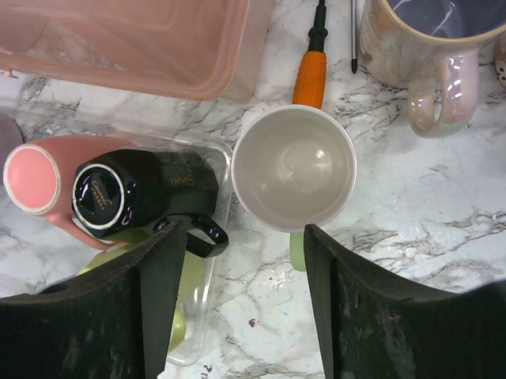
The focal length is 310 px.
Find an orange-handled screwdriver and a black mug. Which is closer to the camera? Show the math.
Orange-handled screwdriver: pixel (310, 84), depth ≈ 26.4 cm
Black mug: pixel (130, 191), depth ≈ 21.1 cm
Depths: 21.1 < 26.4
Answer: black mug
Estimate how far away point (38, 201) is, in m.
0.24
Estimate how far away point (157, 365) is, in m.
0.11
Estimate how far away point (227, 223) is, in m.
0.32
